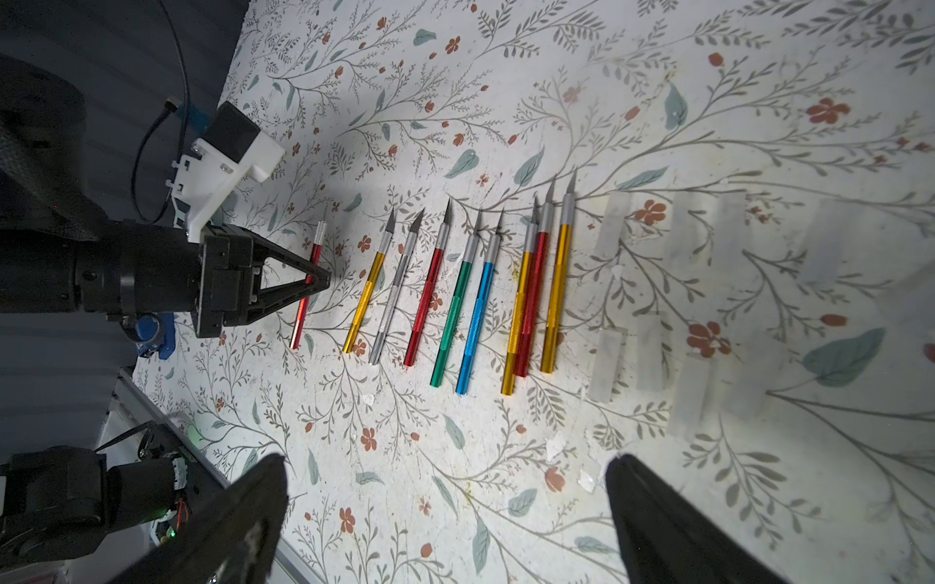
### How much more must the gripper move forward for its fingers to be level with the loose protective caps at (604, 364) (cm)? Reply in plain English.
The along-axis distance from the fingertips to the loose protective caps at (604, 364) works out to 9.4 cm.

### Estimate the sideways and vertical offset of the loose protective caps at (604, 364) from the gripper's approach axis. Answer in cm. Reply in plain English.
To center the loose protective caps at (604, 364) on the tool axis, the gripper moves 8.9 cm to the right and 3.9 cm down.

